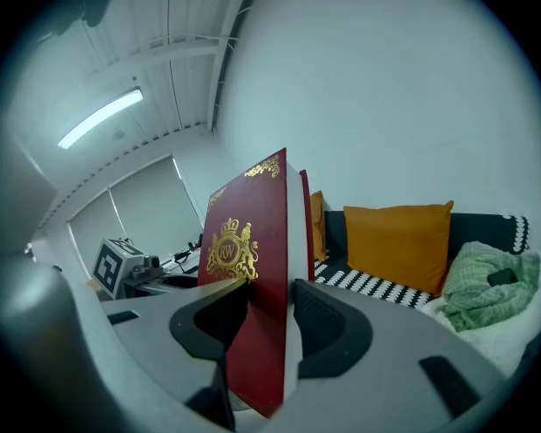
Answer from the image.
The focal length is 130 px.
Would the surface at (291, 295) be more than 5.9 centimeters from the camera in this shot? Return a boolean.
True
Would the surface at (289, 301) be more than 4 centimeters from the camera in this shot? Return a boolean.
True
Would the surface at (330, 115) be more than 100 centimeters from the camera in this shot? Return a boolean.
False
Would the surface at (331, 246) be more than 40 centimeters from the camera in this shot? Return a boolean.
True
